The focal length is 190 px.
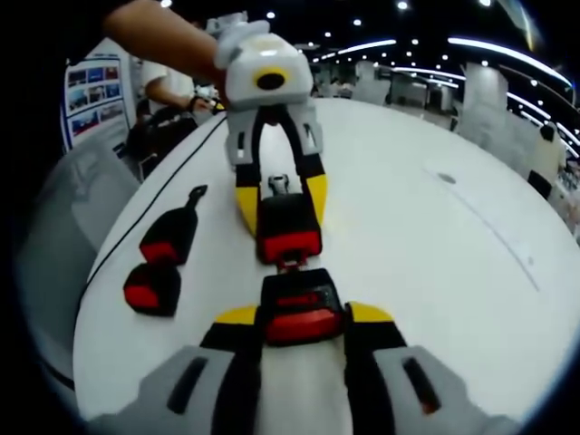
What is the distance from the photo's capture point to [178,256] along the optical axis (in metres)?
0.15

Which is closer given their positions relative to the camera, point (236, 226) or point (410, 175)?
point (236, 226)

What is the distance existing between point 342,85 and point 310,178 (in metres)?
6.00

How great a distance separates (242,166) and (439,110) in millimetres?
6217

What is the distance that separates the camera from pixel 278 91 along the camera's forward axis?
0.407ft

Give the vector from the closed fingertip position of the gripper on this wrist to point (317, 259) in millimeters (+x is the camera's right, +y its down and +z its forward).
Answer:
(13, -30, 33)

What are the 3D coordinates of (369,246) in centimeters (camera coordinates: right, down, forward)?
(6.5, 2.2, 16.5)

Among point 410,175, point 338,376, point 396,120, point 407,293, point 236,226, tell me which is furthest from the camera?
point 396,120

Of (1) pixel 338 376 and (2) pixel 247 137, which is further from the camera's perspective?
(2) pixel 247 137

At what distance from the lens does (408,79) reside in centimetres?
377.3

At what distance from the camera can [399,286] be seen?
0.13 m

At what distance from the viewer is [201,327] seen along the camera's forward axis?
0.11m

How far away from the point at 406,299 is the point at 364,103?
1.42 meters

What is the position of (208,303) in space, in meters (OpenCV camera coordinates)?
(-0.070, 0.064, 0.130)

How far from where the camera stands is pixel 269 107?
16.2 cm

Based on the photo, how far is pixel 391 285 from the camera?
0.430 feet

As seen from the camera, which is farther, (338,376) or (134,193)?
(134,193)

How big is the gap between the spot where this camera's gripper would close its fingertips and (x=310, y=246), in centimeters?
4.9

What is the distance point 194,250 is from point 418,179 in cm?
32.3

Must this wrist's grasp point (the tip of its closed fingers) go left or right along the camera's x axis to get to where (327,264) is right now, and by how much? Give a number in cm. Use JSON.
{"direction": "right", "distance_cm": 2.1}

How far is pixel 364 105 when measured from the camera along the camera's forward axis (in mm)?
1017

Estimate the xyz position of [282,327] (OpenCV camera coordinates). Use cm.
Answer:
(-0.8, 5.8, 9.3)

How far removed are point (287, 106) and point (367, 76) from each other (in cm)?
656.3

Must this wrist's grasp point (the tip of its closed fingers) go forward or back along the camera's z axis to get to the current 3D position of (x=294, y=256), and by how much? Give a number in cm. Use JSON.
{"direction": "forward", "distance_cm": 2.9}

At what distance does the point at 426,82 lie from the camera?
11.318ft

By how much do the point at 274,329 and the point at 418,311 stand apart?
0.10 meters

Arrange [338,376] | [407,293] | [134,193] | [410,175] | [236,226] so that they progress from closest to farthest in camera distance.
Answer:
[338,376], [407,293], [236,226], [410,175], [134,193]
